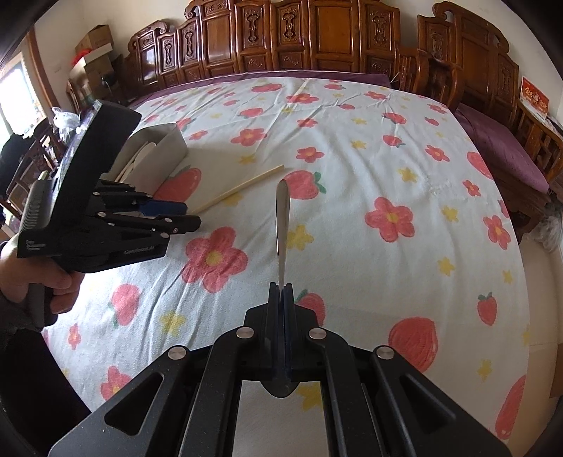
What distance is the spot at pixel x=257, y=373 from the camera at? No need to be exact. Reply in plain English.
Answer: The distance between the lens and the spot at pixel x=257, y=373 is 7 cm.
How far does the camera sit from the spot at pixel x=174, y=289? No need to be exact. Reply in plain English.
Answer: Measured from the camera, the spot at pixel x=174, y=289 is 19 cm away.
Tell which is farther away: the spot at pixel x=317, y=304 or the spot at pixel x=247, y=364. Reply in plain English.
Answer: Looking at the spot at pixel x=317, y=304 and the spot at pixel x=247, y=364, the one further back is the spot at pixel x=317, y=304.
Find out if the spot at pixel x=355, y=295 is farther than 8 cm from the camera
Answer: yes
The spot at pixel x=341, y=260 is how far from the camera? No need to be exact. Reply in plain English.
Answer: The estimated depth of the spot at pixel x=341, y=260 from the camera is 19 cm.
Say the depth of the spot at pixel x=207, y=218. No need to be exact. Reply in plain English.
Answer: The distance from the camera to the spot at pixel x=207, y=218 is 23 cm.
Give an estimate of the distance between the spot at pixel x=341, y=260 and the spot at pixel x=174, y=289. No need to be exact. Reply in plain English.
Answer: The spot at pixel x=341, y=260 and the spot at pixel x=174, y=289 sit about 16 cm from each other.
